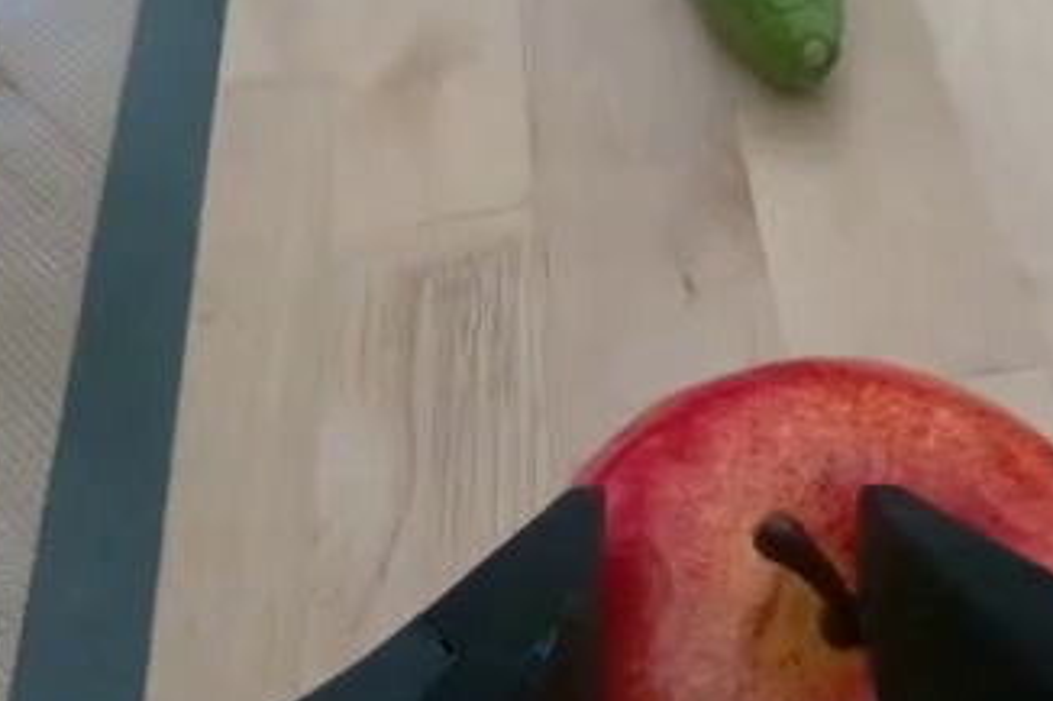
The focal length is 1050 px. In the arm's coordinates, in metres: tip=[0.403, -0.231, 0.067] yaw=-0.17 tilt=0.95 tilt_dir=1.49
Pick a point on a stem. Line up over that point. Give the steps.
Stem: at (809, 566)
Going straight down, the gripper lands at: (727, 526)
Gap right in the image ≈ 0.008 m
Gap up in the image ≈ -0.006 m
Image right, in the arm's axes = (cos(yaw), sin(yaw)) = (cos(-0.17), sin(-0.17)) = (0.986, -0.169)
Image up, in the arm's axes = (-sin(yaw), cos(yaw)) = (0.169, 0.986)
Move = gap right × image right + gap up × image up = 0.008 × (0.986, -0.169) + (-0.006) × (0.169, 0.986) = (0.007, -0.007) m
Goal = tip + move = (0.403, -0.231) + (0.007, -0.007) = (0.410, -0.238) m
Distance to move = √(0.007² + (-0.007)²) = 0.010 m
Lined up before the move (within 0.02 m)? 0.010 < 0.02, so yes
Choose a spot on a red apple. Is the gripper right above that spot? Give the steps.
Red apple: at (847, 699)
Going straight down, the gripper lands at: (727, 526)
Gap right in the image ≈ 0.011 m
Gap up in the image ≈ -0.018 m
Image right, in the arm's axes = (cos(yaw), sin(yaw)) = (cos(-0.17), sin(-0.17)) = (0.986, -0.169)
Image up, in the arm's axes = (-sin(yaw), cos(yaw)) = (0.169, 0.986)
Move = gap right × image right + gap up × image up = 0.011 × (0.986, -0.169) + (-0.018) × (0.169, 0.986) = (0.008, -0.020) m
Goal = tip + move = (0.403, -0.231) + (0.008, -0.020) = (0.411, -0.251) m
Distance to move = √(0.008² + (-0.020)²) = 0.022 m
Lined up (within 0.02 m)? 0.022 ≥ 0.02, so no
